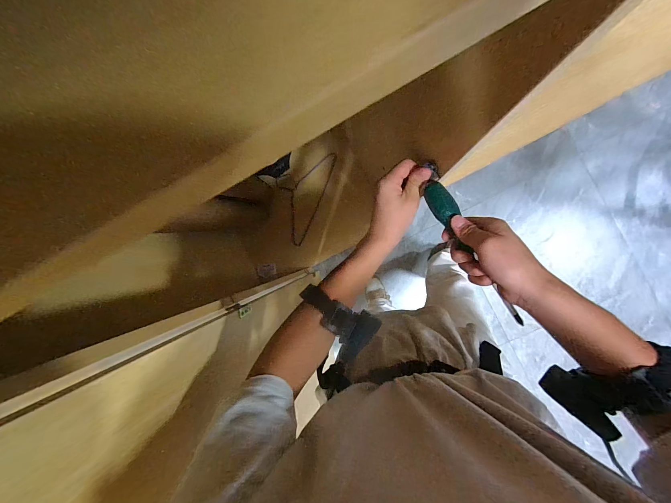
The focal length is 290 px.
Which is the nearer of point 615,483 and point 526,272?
point 615,483

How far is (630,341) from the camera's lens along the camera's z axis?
0.253m

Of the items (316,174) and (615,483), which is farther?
(316,174)

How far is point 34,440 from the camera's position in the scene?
195mm

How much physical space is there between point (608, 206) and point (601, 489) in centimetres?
134.6

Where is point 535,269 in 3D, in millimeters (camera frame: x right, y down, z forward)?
(202, 18, 290)

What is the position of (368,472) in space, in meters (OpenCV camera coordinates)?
(0.024, 0.164, 0.214)

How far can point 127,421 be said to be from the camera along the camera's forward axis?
0.848 ft

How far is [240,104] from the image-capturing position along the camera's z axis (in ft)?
3.355

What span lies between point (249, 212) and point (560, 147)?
1.273 meters

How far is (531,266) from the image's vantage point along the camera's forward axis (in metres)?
0.292

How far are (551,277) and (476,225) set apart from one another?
8.8 cm

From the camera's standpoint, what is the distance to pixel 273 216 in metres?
1.242

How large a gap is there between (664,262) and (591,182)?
0.400 m

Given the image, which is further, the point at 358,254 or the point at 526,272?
the point at 358,254

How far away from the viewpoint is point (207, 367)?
0.378 m

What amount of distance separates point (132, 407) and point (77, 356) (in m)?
0.068

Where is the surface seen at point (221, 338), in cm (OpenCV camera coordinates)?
(-16.7, 12.7, 42.2)

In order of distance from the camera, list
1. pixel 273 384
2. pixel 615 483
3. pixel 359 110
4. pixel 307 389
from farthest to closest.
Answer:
pixel 359 110
pixel 307 389
pixel 273 384
pixel 615 483

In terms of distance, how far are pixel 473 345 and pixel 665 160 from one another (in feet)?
4.402

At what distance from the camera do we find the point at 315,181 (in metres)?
1.216

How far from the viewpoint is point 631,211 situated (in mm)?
1122

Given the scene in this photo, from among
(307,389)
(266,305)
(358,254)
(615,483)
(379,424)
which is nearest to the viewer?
(615,483)
